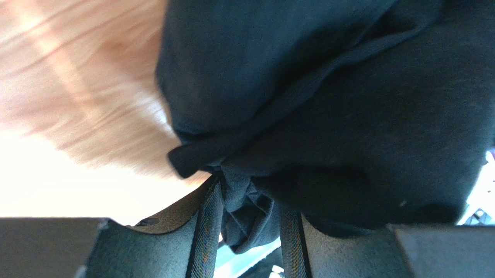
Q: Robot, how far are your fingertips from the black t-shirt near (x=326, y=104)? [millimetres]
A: 75 mm
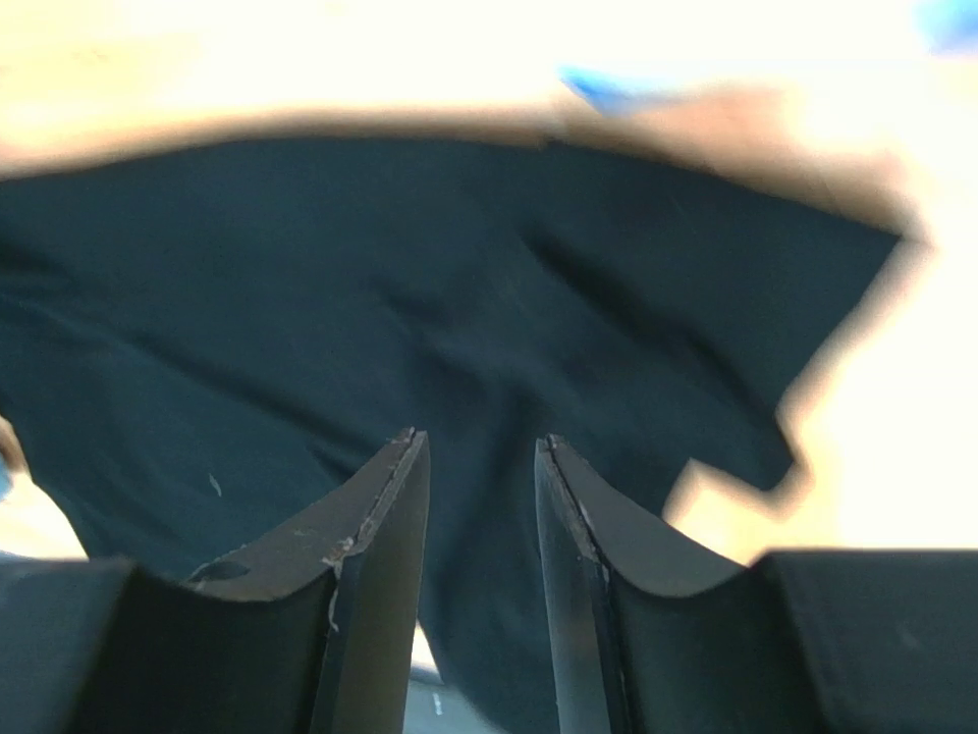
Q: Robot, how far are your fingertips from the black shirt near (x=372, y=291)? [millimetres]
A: 209 mm
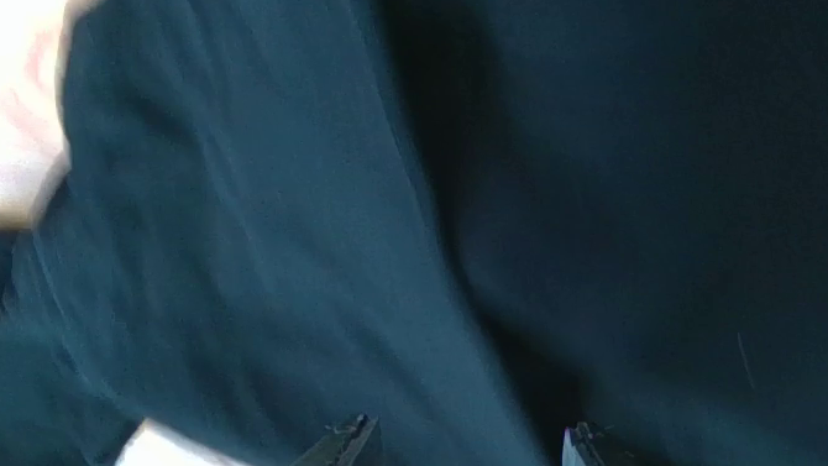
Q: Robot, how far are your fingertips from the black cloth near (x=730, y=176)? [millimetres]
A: 70 mm
